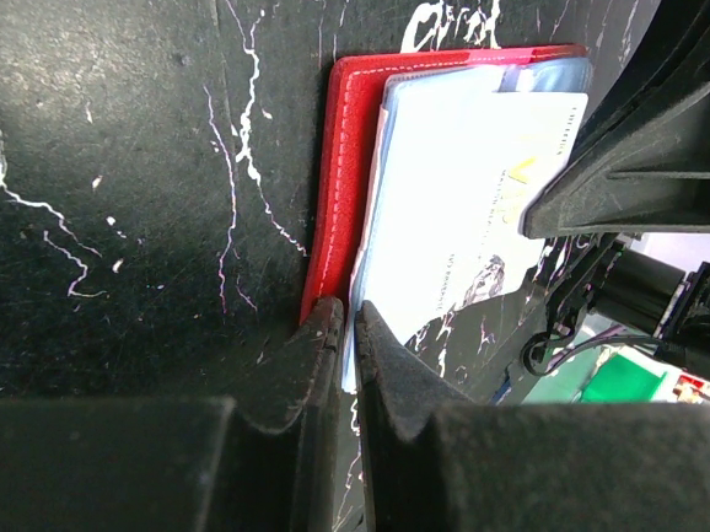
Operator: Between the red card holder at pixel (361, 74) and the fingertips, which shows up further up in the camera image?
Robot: the red card holder at pixel (361, 74)
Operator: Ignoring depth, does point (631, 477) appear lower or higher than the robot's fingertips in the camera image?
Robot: lower
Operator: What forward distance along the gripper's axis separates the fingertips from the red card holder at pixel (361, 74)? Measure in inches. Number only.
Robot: 0.9
